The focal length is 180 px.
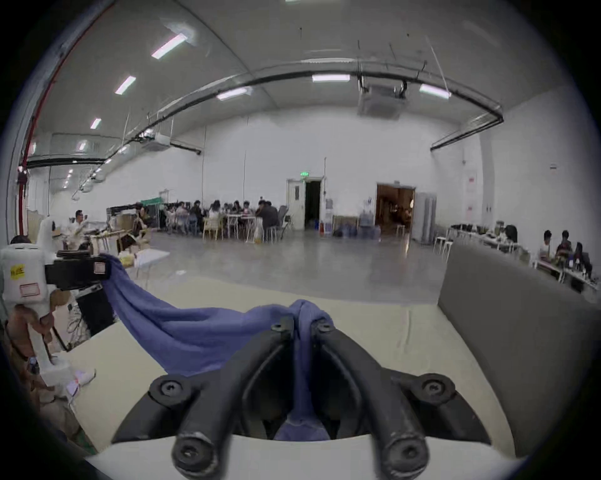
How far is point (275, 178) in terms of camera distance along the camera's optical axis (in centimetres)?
700.9

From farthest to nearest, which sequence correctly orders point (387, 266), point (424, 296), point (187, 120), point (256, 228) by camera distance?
point (187, 120), point (256, 228), point (387, 266), point (424, 296)

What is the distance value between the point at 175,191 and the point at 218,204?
223.61 inches

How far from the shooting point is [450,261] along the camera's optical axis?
35.79 inches

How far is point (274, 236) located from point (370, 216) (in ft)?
11.755

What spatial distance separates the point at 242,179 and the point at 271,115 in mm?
2994

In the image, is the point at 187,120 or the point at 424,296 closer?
the point at 424,296

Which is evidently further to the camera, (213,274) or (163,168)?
(163,168)

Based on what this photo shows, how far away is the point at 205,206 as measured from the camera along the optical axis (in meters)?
7.887

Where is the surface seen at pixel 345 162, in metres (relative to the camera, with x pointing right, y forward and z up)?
(1.725, 6.349, 3.021)

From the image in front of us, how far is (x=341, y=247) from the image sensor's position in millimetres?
4923

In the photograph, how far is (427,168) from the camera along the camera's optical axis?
5.648m

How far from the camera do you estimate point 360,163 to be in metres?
6.234

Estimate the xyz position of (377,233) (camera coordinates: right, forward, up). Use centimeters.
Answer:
(270.6, 591.0, 23.3)

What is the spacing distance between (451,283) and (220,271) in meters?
3.139

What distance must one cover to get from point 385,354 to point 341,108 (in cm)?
793.7

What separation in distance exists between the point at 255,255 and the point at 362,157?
5.437m

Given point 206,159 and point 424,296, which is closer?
point 424,296

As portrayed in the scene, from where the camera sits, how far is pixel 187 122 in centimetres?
636.7

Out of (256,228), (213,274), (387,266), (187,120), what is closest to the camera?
(213,274)

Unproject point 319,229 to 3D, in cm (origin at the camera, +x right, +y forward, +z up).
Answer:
(77.3, 738.4, 44.5)

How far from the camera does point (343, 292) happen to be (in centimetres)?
241.2

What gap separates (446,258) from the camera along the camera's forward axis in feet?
12.595
